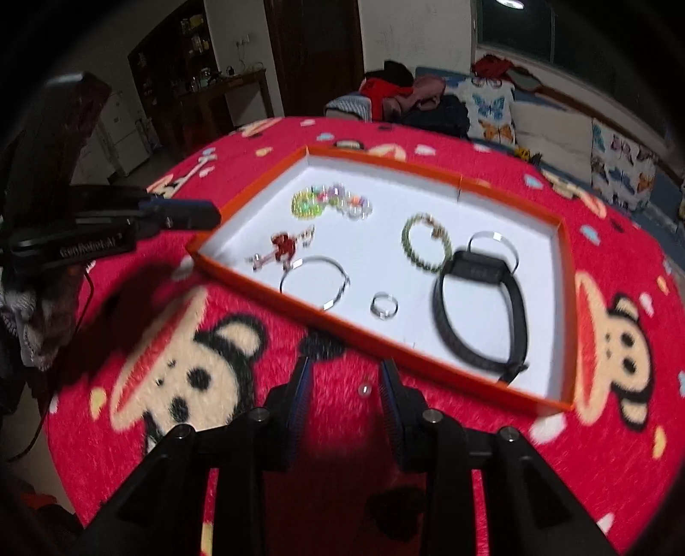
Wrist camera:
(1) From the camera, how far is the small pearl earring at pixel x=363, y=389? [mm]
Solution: About 149 millimetres from the camera.
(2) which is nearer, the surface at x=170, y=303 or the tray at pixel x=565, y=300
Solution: Going with the tray at pixel x=565, y=300.
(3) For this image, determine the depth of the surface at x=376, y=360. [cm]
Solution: 16.0 centimetres, roughly.
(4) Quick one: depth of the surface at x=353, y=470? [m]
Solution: Around 0.120 metres.
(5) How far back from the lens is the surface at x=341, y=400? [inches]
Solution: Roughly 5.7 inches.
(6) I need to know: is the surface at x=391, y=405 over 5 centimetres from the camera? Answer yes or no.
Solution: yes
